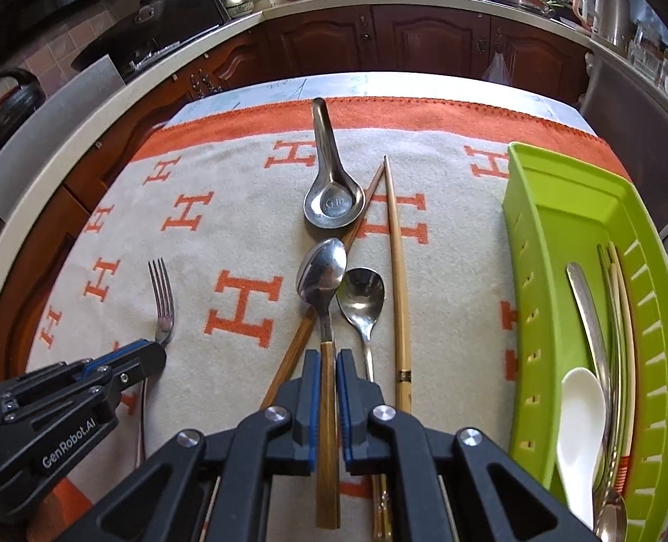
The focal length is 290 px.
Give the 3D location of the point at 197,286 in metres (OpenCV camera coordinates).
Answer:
(-0.093, 0.010, 0.179)

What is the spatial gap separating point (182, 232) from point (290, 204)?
0.097 meters

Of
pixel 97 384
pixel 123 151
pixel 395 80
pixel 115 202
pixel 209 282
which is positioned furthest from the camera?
pixel 123 151

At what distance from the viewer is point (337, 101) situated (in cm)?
28.4

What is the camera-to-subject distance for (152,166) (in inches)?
11.61

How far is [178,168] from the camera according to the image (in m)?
0.271

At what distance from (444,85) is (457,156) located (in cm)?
17.6

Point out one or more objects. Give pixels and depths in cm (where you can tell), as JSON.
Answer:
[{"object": "steel soup spoon", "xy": [334, 196], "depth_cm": 19.5}, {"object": "white plastic spoon", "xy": [580, 419]}, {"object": "steel-bowled spoon", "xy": [323, 273], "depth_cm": 14.5}, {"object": "all-steel spoon", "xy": [364, 298], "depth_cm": 15.0}, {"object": "lime-green slotted plastic tray", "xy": [535, 252], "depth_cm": 11.2}, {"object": "table", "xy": [419, 83], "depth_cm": 30.1}]

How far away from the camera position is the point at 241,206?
0.213 metres

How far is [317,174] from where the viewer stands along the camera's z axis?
0.207 metres

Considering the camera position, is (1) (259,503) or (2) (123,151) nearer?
(1) (259,503)

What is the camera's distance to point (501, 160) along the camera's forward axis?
0.200 m

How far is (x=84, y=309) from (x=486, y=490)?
31.3 centimetres

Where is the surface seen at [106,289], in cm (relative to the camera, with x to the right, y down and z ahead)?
(-20.8, 1.4, 19.8)

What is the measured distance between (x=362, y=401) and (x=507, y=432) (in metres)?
0.088

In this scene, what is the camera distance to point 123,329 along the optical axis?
0.563 feet

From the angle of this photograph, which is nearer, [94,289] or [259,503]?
[259,503]

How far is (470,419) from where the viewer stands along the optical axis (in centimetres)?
11.3
